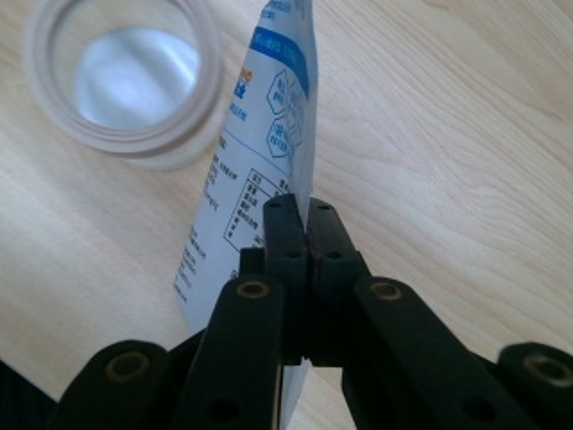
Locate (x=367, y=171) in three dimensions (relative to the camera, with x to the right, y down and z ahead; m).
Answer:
(0.054, -0.029, 0.264)

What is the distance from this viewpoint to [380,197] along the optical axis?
0.872ft

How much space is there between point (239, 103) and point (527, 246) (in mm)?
244

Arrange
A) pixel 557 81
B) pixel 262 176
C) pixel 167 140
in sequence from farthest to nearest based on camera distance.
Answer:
1. pixel 557 81
2. pixel 167 140
3. pixel 262 176

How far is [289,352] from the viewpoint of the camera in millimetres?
82

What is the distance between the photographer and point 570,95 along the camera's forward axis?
28.3cm

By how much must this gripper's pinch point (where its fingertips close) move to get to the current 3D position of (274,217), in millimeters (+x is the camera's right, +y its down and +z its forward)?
(-5, -6, -13)

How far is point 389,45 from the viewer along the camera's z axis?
263 millimetres

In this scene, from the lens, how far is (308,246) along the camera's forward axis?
0.09m

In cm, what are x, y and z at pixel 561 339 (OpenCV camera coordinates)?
(19.6, 8.9, 29.0)

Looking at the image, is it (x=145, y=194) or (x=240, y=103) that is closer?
(x=240, y=103)

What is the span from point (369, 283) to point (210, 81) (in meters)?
0.12

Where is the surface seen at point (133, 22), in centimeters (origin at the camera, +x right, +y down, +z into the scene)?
(-9.6, -12.1, 23.7)

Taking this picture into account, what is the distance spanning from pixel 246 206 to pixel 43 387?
206 millimetres

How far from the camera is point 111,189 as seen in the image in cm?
23.9

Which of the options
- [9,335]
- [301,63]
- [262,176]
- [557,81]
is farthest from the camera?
[557,81]

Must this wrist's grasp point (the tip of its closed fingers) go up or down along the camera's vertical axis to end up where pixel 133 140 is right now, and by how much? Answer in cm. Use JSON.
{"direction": "up", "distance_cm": 3.6}

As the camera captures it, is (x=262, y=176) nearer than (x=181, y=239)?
Yes

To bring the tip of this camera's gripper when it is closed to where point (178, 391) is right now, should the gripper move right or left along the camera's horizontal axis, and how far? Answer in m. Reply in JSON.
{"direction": "left", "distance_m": 0.019}

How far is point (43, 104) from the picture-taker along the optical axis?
0.15 m

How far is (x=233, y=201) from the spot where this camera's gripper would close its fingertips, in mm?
41

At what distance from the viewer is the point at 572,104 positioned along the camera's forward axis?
0.28 meters

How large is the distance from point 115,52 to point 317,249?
0.17 metres

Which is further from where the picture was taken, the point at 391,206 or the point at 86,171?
the point at 391,206

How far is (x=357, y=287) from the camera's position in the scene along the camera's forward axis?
7.6cm

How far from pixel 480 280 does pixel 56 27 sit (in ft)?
0.94

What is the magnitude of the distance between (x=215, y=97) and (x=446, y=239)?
0.19m
